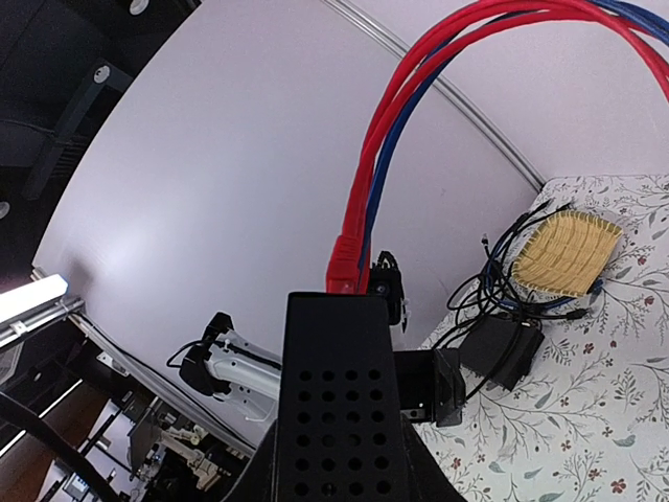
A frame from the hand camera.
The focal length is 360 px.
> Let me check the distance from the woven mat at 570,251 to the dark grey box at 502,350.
approx 215 mm
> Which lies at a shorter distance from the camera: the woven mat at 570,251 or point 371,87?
The woven mat at 570,251 is nearer.
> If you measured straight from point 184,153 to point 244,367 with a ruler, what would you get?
Estimated: 531 mm.
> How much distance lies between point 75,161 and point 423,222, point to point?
Somewhere around 3314 mm.
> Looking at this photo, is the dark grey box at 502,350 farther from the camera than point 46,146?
Nope
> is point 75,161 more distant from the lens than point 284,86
Yep
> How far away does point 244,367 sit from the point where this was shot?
It's 431 mm away.
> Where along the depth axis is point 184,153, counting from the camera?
The camera is 738 mm from point 184,153.
